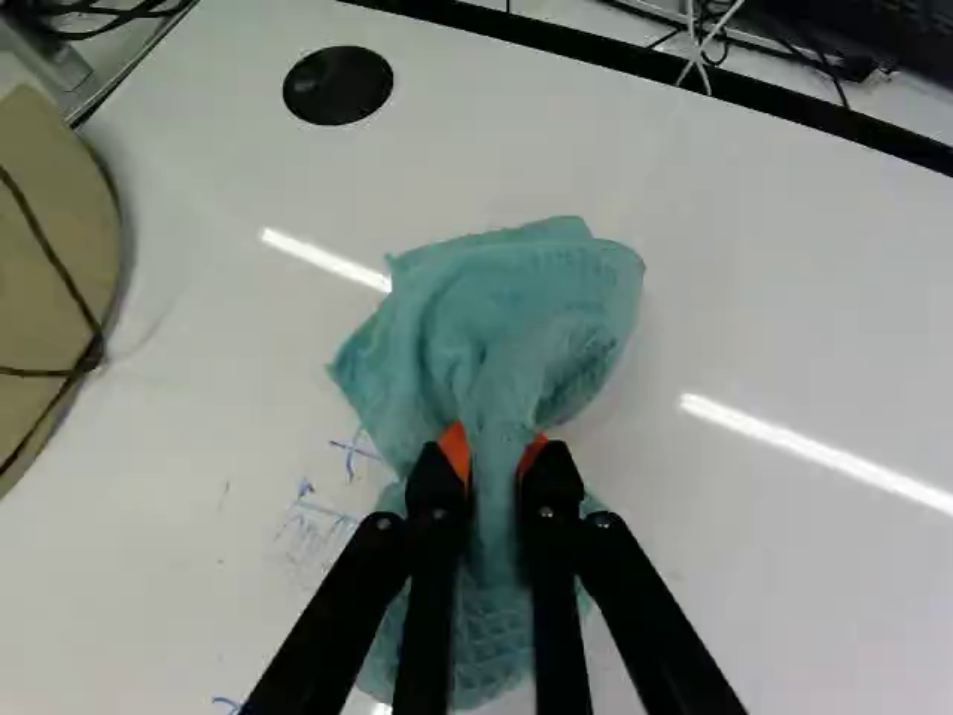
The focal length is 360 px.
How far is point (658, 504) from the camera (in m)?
0.198
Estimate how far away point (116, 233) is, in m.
0.237
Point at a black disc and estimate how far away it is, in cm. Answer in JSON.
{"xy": [338, 85], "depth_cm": 28.6}
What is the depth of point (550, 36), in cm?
30.0
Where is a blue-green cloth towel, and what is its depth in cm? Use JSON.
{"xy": [441, 365], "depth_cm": 15.3}
